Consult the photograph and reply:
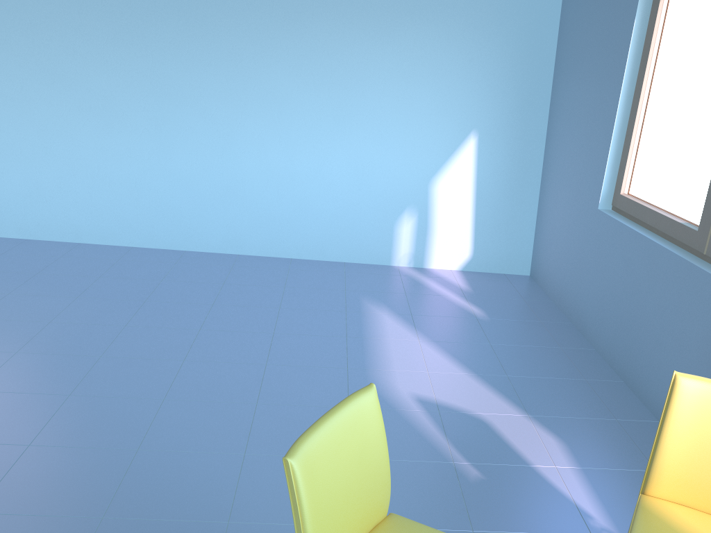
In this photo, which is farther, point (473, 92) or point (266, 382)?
point (473, 92)

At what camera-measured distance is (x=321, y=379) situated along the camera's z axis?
2.84 meters

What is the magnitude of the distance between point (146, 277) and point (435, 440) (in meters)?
2.31

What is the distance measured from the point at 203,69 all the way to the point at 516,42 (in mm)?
2134

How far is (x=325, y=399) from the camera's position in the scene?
267 centimetres

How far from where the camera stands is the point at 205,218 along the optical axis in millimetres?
4432

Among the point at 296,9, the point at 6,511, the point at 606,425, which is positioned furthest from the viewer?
the point at 296,9

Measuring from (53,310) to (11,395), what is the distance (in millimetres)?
902

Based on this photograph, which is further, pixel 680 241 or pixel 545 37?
pixel 545 37

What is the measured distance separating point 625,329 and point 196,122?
9.82 feet

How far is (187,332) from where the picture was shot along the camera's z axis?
3206 mm

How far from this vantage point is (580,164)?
3.69 meters

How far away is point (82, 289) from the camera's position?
3.68 metres

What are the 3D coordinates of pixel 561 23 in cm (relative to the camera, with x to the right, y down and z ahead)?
(138, -163, 413)

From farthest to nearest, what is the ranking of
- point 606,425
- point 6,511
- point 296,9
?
point 296,9 > point 606,425 > point 6,511

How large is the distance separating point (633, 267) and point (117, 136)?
338 cm

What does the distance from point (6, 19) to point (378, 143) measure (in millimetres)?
2584

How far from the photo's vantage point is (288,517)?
77.6 inches

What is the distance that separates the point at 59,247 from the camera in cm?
439

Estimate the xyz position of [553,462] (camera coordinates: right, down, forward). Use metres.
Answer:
(0.75, 0.75, 2.35)

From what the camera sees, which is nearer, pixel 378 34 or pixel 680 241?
pixel 680 241

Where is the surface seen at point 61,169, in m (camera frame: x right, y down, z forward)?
(-2.08, -0.68, 4.35)

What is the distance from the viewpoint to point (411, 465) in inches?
89.4
